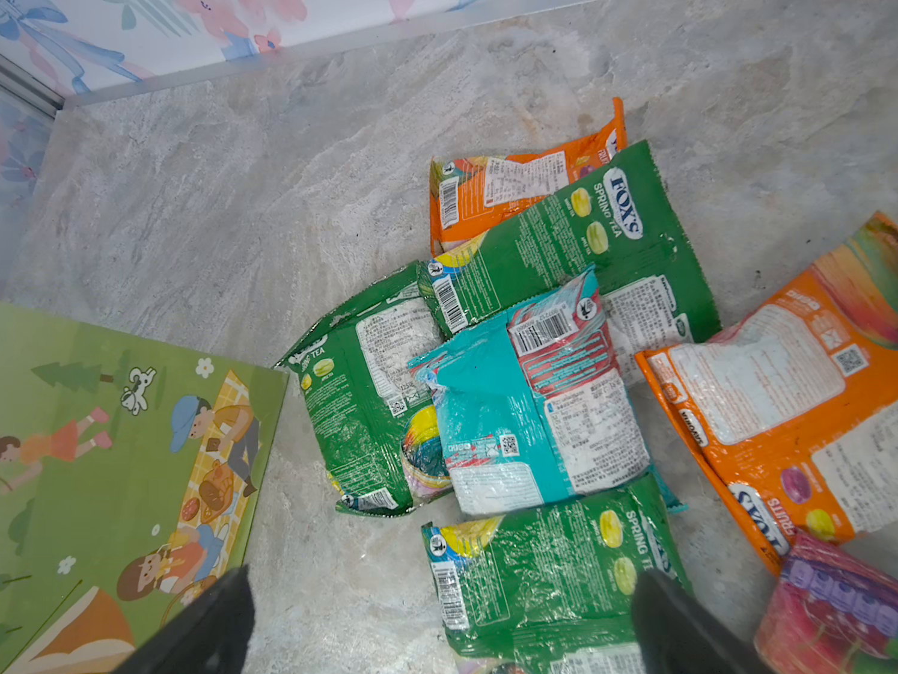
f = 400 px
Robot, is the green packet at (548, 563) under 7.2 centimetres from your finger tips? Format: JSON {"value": false}
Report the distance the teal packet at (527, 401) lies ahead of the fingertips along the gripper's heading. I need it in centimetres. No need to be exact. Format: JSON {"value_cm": 13}
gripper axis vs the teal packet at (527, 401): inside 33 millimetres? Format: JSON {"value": false}
